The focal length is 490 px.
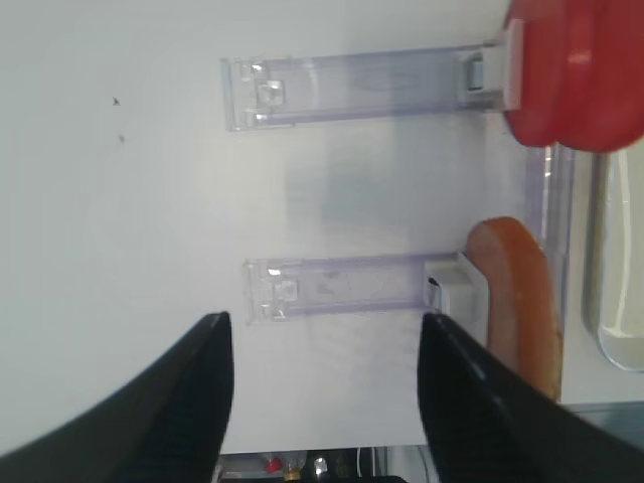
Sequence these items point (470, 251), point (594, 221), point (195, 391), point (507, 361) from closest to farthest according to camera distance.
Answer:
point (195, 391)
point (507, 361)
point (470, 251)
point (594, 221)

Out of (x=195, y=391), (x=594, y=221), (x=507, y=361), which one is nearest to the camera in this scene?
(x=195, y=391)

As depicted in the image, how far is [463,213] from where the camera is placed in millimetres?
289

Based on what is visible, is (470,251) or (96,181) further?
(96,181)

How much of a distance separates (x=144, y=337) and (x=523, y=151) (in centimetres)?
25.3

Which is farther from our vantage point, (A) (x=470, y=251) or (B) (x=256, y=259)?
(B) (x=256, y=259)

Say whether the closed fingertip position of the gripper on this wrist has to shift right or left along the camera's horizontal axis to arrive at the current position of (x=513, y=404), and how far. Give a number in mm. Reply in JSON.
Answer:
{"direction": "right", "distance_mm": 29}

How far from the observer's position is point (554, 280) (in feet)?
0.971

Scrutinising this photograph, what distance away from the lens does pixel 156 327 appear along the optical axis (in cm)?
30.7

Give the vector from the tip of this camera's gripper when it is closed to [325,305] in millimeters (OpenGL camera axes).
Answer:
(0, -25, -181)

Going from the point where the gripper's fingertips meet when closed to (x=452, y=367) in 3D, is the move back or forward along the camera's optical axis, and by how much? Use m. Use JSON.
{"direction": "back", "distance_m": 0.027}

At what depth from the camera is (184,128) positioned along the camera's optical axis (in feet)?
0.924

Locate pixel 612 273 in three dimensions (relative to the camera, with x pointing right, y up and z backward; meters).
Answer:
(0.172, -0.032, -0.296)

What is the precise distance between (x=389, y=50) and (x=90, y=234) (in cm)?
20.4

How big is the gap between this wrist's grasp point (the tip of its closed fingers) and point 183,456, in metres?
0.047

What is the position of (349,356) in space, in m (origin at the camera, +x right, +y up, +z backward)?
(0.017, -0.086, -0.309)

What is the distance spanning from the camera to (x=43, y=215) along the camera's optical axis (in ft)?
0.965

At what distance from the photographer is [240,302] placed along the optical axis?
30.3 cm

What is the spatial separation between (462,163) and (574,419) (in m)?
0.221

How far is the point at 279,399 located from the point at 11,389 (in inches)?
6.74

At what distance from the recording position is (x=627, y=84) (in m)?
0.201

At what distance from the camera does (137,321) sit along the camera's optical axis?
0.306 metres

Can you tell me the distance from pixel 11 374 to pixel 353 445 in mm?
223

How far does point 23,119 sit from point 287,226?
16.1cm

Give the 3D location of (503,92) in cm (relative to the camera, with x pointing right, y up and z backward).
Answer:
(8.5, 6.0, -23.4)

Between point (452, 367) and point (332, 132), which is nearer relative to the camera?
point (452, 367)

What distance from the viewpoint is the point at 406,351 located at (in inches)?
12.11
